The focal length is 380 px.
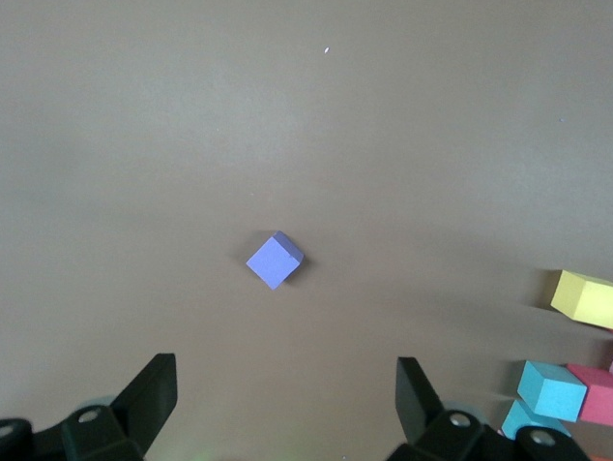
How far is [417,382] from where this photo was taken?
128 millimetres

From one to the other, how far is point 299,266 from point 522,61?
0.451m

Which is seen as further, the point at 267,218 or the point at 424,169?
the point at 267,218

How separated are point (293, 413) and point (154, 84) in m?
0.602

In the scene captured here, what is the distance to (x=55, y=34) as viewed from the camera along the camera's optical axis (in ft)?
1.989

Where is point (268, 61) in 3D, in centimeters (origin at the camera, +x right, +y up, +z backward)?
(-5.8, 25.8, -57.5)

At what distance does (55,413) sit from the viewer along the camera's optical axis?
28.22 inches

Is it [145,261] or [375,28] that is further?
[145,261]

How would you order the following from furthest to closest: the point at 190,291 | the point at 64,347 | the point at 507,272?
the point at 64,347 > the point at 190,291 > the point at 507,272

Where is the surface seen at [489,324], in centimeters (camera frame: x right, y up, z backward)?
(29.6, -15.2, -59.7)

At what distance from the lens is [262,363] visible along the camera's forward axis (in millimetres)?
652

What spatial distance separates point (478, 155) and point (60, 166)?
68.3 cm

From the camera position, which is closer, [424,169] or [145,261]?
[424,169]

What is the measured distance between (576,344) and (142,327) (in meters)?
0.730

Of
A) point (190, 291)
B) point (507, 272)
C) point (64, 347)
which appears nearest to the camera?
point (507, 272)

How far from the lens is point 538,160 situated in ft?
1.811

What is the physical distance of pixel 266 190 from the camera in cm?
60.6

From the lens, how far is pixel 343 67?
1.851ft

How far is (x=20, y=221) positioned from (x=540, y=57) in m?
0.882

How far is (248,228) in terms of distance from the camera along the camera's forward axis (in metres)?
0.619

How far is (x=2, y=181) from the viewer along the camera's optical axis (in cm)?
65.6

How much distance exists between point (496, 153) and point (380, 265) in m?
0.243

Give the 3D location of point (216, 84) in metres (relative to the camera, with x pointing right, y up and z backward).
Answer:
(-0.142, 0.228, -0.590)
